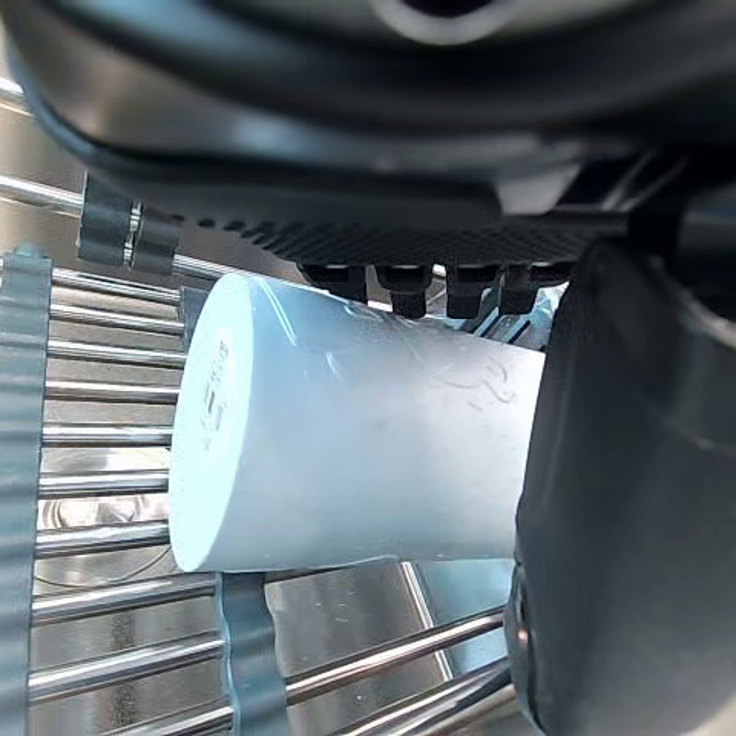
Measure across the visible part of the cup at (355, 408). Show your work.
Physical size ≈ 5.4 cm
Opposite edges: (330, 567), (372, 309)
Apparent size = √((372 − 330)² + (567 − 309)²) = 261 px
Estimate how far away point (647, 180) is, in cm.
4.9
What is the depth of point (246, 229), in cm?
6.4
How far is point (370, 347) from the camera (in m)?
0.092
